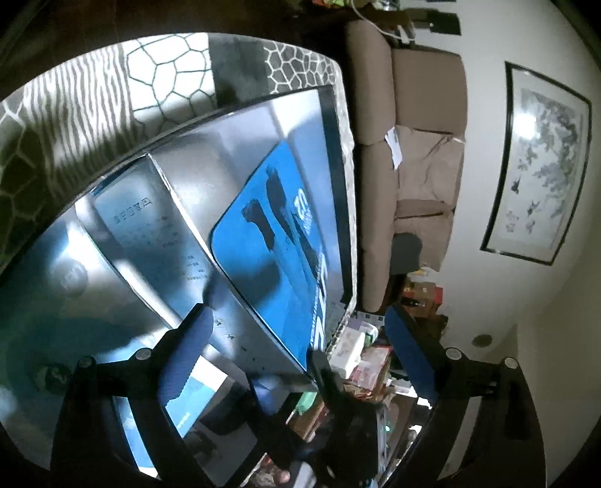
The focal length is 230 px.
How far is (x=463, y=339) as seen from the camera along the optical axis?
8.285ft

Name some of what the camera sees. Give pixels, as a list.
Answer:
- box [278,240]
- tabletop [233,158]

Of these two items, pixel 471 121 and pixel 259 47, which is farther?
pixel 471 121

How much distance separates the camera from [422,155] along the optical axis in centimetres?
127.0

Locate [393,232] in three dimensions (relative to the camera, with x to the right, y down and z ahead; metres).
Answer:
(0.696, -0.069, 1.621)

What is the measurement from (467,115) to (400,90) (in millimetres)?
597

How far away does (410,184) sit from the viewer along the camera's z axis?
1427 mm

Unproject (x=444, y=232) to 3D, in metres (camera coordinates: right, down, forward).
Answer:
(1.174, -0.075, 1.611)

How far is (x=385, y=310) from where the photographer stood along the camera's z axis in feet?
5.619

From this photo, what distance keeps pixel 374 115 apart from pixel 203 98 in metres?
0.936

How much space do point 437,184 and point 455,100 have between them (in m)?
0.622

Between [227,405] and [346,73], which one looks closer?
[227,405]

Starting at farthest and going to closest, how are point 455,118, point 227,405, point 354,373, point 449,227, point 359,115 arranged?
point 449,227 → point 455,118 → point 359,115 → point 354,373 → point 227,405

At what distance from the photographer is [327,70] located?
1.262ft

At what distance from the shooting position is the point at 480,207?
1.524 metres

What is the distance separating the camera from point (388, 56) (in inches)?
36.63

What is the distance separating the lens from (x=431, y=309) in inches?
87.76

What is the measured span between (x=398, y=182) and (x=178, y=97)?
148.7cm
